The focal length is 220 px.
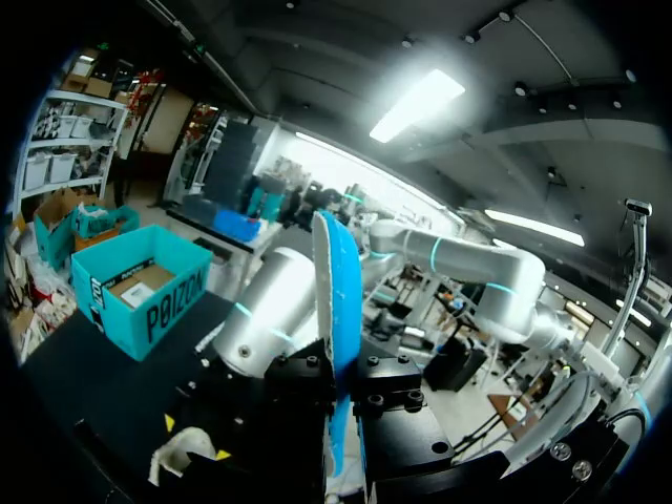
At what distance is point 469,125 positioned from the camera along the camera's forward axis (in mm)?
2073

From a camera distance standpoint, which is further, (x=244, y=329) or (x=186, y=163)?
(x=186, y=163)

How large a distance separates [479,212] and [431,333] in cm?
378.5

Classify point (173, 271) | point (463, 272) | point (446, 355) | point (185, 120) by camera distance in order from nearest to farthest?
point (463, 272) < point (173, 271) < point (446, 355) < point (185, 120)

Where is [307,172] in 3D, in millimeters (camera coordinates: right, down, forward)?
(-744, -1817, 4460)

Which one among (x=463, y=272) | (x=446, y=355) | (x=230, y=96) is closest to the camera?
(x=463, y=272)

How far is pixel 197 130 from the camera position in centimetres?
285.7

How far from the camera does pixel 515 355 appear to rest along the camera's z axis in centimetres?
273.1

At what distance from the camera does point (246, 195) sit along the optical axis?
5.740 ft

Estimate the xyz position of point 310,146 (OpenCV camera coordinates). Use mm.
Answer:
(-685, -2407, 4340)

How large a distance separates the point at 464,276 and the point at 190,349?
2.261 feet

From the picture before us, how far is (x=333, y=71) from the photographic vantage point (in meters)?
2.344

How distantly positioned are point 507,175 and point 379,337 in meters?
3.142

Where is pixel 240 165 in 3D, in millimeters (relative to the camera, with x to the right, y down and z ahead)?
(-778, -712, 1478)

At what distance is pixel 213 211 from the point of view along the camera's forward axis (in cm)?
136.2

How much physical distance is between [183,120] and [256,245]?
12.329ft

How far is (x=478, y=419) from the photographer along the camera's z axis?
1540 mm

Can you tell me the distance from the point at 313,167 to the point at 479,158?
128.64 inches

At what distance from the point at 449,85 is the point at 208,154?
3558mm

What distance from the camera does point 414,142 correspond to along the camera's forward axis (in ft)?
11.176

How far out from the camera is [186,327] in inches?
19.56

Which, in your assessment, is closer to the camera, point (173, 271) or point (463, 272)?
point (463, 272)

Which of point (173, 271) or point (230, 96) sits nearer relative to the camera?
point (173, 271)
